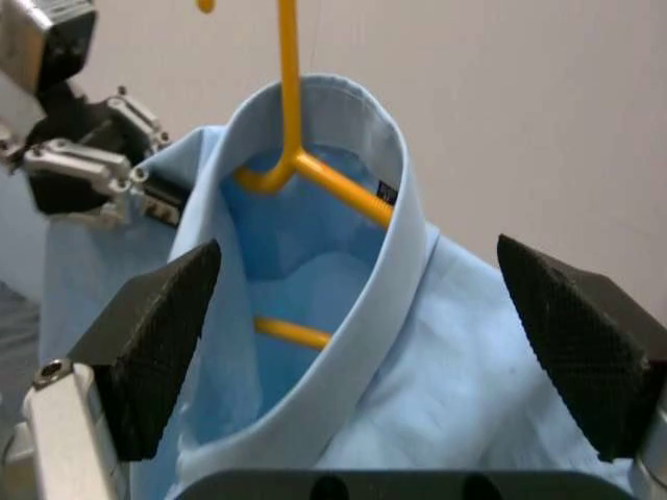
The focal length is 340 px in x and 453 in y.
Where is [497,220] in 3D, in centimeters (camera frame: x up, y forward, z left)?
(4.7, 66.6, -33.0)

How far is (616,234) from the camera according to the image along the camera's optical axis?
601 millimetres

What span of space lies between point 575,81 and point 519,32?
0.113 m

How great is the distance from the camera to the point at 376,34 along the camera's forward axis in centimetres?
66.6

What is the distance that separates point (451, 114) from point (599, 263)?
34.0cm

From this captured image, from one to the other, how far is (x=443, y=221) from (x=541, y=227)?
0.585 feet

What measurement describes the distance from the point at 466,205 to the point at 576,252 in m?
0.207

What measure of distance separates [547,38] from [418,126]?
0.776ft

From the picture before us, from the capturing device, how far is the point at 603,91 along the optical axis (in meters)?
0.563

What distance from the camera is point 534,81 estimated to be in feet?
1.948

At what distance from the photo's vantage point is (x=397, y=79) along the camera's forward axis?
0.672 m

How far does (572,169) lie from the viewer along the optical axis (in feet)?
1.977

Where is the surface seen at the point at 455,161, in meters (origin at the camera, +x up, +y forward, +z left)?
(0.133, 0.670, -0.249)

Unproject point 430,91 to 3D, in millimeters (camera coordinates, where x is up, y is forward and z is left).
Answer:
(233, 656, -195)

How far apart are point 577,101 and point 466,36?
8.14 inches

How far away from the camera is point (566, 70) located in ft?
1.883

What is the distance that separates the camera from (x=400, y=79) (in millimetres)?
670

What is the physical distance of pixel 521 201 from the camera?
0.643 m
